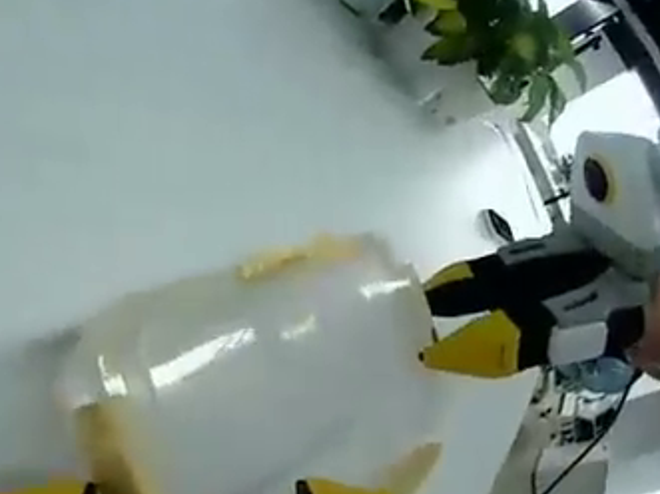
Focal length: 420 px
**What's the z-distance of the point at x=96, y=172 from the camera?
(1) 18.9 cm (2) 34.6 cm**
(1) 18.9 cm

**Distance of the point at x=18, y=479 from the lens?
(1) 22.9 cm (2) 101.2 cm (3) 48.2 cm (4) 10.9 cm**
(4) 10.9 cm

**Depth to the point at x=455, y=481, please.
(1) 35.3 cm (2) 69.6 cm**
(1) 35.3 cm

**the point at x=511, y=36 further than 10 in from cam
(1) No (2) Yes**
(2) Yes

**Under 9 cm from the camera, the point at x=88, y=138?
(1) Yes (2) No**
(2) No

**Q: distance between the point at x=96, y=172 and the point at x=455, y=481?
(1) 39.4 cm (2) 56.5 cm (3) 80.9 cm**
(1) 39.4 cm

